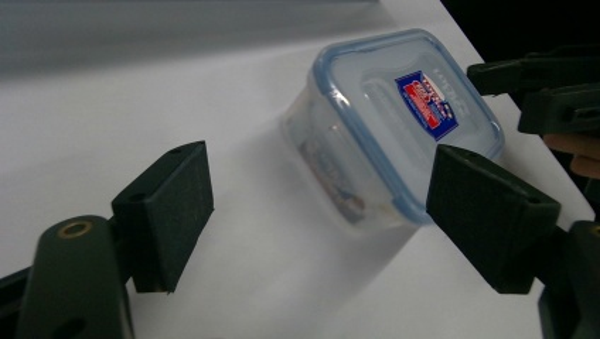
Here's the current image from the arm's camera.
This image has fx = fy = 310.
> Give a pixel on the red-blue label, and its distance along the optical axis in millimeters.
<428, 105>, 160 mm
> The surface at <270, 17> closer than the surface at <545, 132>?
No
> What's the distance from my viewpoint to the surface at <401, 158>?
133 mm
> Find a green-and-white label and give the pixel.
No green-and-white label visible
